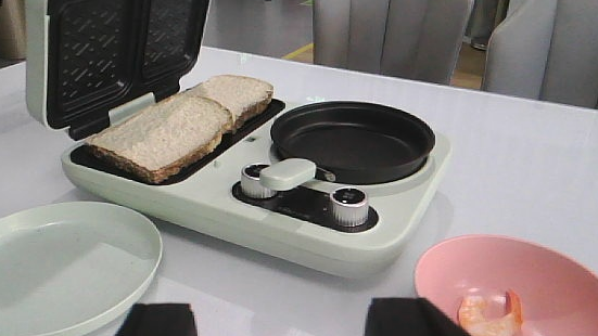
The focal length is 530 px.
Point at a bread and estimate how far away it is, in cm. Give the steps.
Pixel: (176, 131)
Edge pixels: (114, 164), (225, 108)
Apparent size = sqrt((225 - 114)^2 + (164 - 108)^2) = 124 px
Physical size: about 13.4 cm
Depth = focal length * physical size / apparent size = 530 * 13.4 / 124 = 57.3 cm
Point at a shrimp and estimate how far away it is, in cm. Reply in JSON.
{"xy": [494, 330], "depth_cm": 39.3}
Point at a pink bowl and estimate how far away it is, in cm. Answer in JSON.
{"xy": [569, 306], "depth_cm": 38.7}
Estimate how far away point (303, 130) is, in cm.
59.2
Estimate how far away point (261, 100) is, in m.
0.634
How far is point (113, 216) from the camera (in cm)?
52.1
